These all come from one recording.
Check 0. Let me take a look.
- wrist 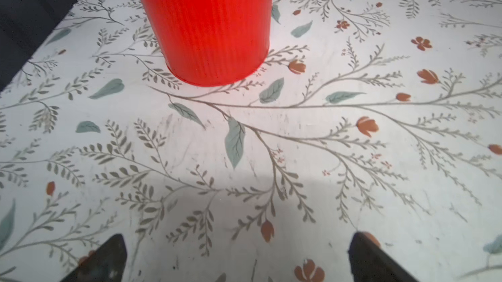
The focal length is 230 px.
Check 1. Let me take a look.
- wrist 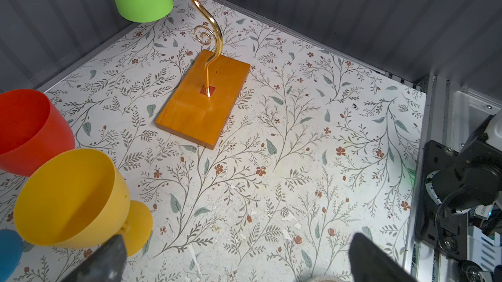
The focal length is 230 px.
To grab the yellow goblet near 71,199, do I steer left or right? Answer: Left.
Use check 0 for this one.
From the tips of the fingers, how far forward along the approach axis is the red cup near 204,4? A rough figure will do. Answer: Roughly 10 cm.
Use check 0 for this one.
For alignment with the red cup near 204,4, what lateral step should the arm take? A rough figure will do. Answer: 2 cm left.
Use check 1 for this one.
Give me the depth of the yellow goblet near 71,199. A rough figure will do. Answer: Roughly 26 cm.
